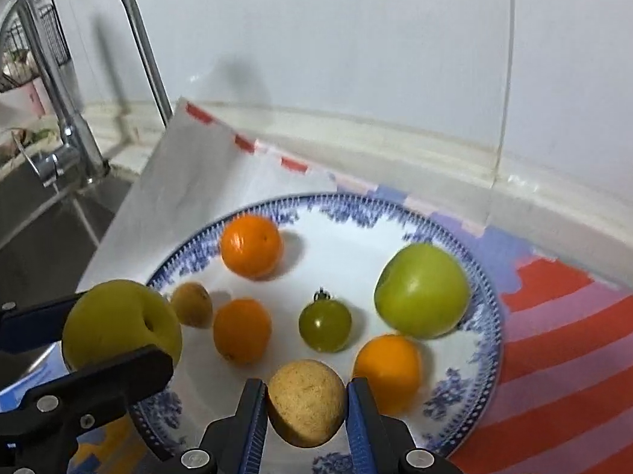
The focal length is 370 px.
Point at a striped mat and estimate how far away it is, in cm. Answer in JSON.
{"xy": [602, 357], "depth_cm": 16.3}
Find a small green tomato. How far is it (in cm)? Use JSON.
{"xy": [325, 324], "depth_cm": 18.3}
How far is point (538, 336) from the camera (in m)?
0.183
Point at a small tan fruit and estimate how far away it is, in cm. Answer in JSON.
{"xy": [307, 403], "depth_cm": 10.9}
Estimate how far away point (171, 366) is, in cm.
12.6
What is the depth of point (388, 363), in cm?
15.6
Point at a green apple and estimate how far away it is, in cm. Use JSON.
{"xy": [421, 290], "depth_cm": 16.7}
